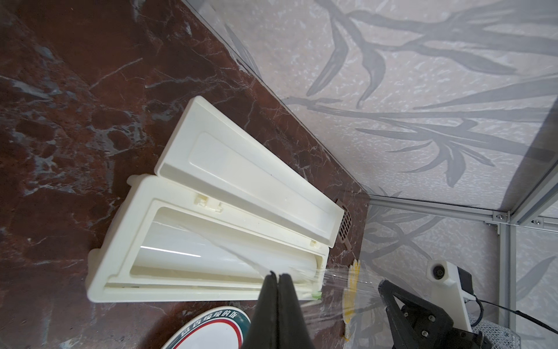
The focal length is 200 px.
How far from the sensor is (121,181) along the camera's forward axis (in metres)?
0.206

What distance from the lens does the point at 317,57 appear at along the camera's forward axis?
288 mm

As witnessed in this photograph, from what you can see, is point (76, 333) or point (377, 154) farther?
point (377, 154)

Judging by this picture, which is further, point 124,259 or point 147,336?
point 147,336

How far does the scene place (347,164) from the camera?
0.610 m

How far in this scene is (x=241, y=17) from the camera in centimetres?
26.2

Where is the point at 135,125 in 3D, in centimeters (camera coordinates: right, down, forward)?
(-15.5, -4.9, 21.2)

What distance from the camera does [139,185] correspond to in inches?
5.92

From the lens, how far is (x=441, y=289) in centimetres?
28.6

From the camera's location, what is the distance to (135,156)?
0.214m

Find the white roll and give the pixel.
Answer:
[181,251]

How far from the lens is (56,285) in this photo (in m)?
0.176

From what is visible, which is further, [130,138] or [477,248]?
[477,248]

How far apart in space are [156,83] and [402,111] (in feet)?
1.223

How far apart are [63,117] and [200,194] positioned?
0.134m

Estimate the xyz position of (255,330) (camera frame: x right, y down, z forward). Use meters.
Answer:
(-0.007, 0.047, 0.063)

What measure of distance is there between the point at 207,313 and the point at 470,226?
0.786m

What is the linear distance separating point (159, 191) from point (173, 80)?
0.472ft
